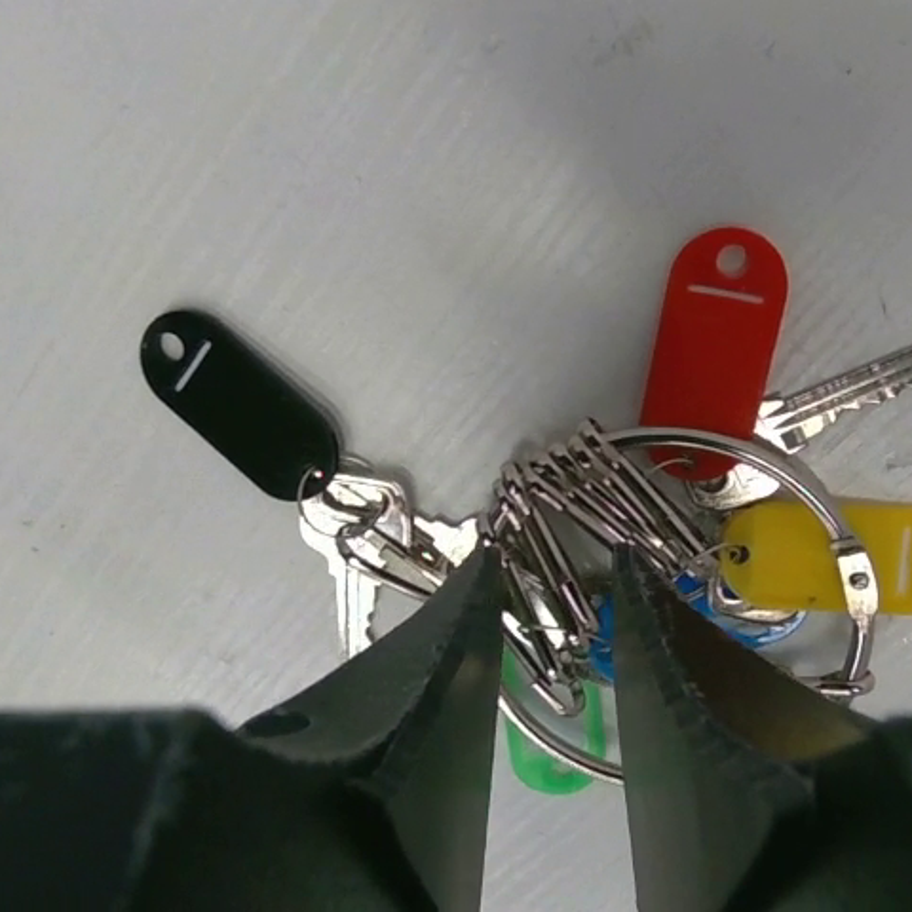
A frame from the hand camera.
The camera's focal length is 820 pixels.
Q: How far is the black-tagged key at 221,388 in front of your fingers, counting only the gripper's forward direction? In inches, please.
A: 1.5 in
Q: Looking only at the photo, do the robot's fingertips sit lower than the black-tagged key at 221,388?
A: yes
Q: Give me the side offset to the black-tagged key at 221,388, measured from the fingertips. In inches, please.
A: 2.7 in to the left
